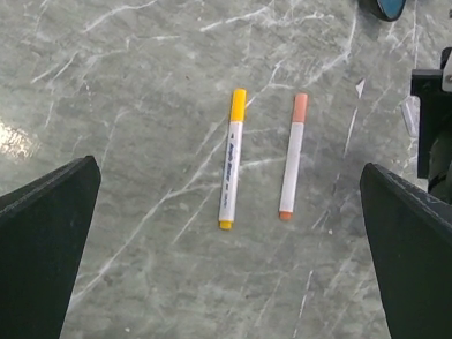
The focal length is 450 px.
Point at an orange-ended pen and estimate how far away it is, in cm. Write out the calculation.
Pixel: (292, 160)
Edges: (284, 220), (301, 94)
Apparent size = sqrt((301 - 284)^2 + (220 - 94)^2) = 127 px
True size ≈ 12.2 cm
Depth = focal length * true size / apparent size = 450 * 12.2 / 127 = 43.2 cm
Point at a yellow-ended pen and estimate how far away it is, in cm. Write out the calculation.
Pixel: (232, 160)
Edges: (225, 230), (239, 88)
Apparent size = sqrt((239 - 225)^2 + (230 - 88)^2) = 143 px
True size ≈ 12.5 cm
Depth = focal length * true size / apparent size = 450 * 12.5 / 143 = 39.3 cm
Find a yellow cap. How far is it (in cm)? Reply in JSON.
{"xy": [240, 104], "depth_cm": 40.8}
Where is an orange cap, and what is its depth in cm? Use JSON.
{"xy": [300, 108], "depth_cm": 44.1}
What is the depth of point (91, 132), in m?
0.340
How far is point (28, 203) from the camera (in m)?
0.102
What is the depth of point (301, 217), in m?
0.428
